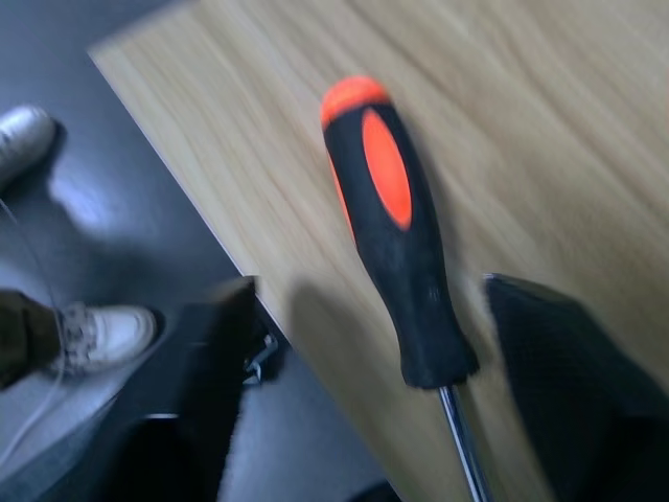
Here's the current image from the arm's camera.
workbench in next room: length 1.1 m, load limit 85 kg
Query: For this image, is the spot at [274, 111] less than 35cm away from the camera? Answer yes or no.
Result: Yes
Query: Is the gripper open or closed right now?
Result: It's open
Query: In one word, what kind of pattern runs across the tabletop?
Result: Woodgrain
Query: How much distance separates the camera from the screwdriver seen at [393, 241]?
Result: Roughly 10.8cm
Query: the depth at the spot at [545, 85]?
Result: Roughly 15.2cm
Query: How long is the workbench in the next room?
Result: 1.1 m
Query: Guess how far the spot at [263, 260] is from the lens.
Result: Roughly 13.0cm
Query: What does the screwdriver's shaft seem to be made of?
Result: It seems to be made of shiny metal.
